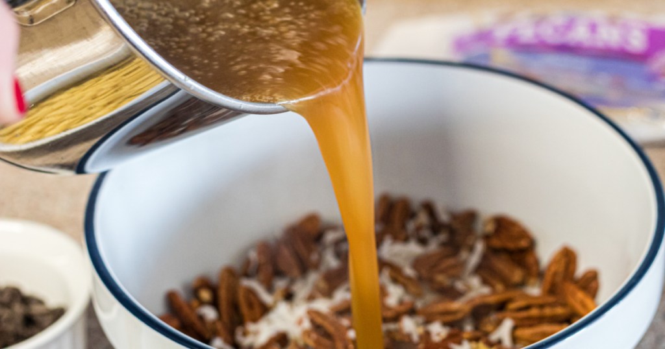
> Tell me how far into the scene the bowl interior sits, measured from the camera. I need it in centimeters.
Approx. 47.1 cm.
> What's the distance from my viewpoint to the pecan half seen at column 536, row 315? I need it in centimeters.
Approx. 41.1 cm.
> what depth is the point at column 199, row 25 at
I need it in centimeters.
Approx. 37.5 cm.
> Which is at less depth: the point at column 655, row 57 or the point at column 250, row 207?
The point at column 250, row 207.
